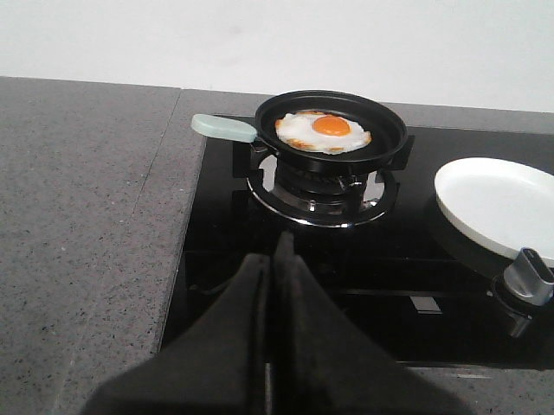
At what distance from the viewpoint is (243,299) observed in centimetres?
9.3

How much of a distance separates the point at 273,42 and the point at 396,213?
1.183 feet

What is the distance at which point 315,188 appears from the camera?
18.05 inches

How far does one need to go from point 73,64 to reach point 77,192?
1.057 ft

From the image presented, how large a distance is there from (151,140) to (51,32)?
0.266 meters

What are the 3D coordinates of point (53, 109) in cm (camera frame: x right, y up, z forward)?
(-32.7, 11.5, 62.3)

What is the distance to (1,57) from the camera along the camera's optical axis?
682 mm

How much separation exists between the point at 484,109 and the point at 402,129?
38.5 cm

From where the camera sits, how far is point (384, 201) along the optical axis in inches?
18.91

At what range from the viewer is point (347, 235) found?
439 mm

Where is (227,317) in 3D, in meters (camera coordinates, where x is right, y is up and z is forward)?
(-0.010, -0.026, 0.085)

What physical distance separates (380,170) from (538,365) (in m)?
0.262

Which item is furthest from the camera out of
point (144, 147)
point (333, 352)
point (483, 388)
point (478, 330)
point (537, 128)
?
point (537, 128)

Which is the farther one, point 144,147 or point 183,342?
point 144,147

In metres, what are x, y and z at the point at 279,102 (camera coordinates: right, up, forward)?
(0.002, 0.102, 0.504)

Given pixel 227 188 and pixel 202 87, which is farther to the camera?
pixel 202 87

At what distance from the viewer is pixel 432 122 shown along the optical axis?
694mm

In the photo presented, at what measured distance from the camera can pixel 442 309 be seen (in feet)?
1.215

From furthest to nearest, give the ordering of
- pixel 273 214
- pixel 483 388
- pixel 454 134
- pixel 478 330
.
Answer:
1. pixel 454 134
2. pixel 273 214
3. pixel 478 330
4. pixel 483 388

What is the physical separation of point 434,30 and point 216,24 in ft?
1.129

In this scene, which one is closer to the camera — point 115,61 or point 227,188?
point 227,188

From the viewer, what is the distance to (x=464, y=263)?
42.0cm

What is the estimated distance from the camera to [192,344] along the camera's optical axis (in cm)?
7.3
